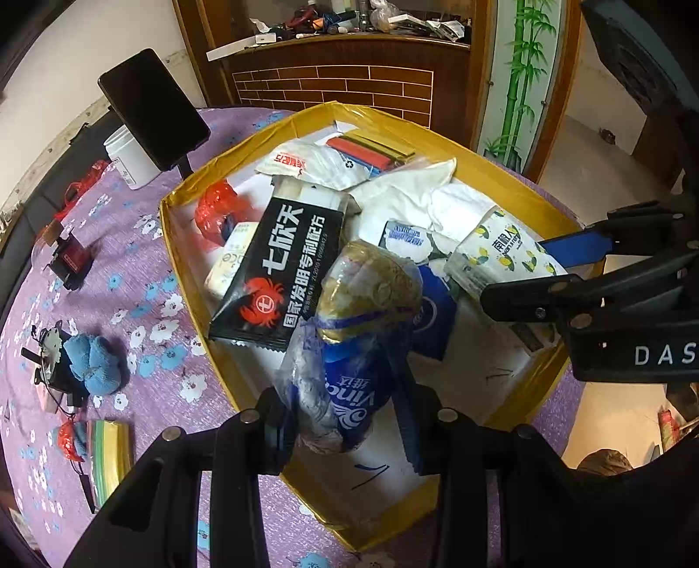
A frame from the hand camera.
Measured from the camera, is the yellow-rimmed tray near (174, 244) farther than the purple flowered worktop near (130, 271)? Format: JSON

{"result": false}

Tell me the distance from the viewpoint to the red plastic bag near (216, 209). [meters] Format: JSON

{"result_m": 0.198}

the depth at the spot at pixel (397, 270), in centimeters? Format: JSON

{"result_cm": 9.3}

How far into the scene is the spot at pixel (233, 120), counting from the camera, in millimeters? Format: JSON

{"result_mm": 347}

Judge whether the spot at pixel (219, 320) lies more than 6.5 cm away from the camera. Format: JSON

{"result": true}

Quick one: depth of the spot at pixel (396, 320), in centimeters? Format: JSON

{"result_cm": 9.3}

